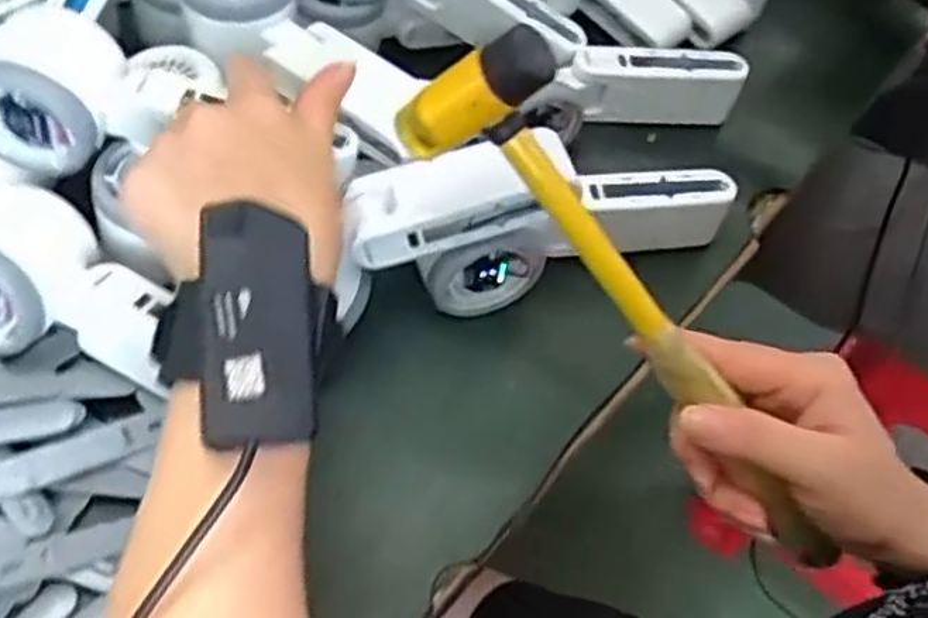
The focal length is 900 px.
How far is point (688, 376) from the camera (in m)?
0.336
